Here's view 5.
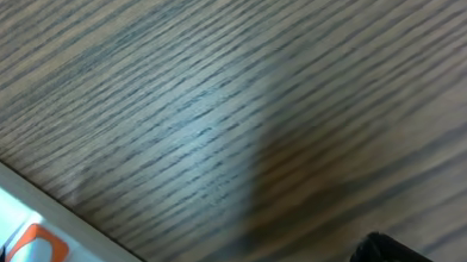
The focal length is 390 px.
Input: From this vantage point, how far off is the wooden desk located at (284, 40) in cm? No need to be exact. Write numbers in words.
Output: Fourteen centimetres
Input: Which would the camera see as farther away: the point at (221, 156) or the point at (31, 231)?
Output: The point at (221, 156)
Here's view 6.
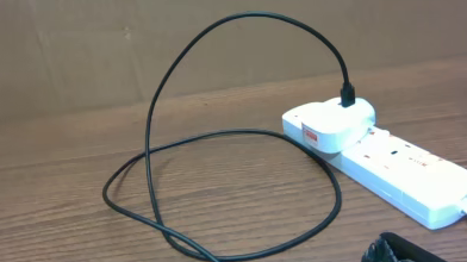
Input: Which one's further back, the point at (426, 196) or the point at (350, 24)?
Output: The point at (350, 24)
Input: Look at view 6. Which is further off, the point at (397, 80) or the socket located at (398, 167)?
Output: The point at (397, 80)
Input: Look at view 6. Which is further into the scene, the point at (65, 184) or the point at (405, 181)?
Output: The point at (65, 184)
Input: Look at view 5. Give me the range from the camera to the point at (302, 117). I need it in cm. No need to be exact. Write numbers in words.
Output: Fourteen centimetres
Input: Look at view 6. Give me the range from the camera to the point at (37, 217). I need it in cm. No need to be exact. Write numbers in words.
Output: Forty-one centimetres
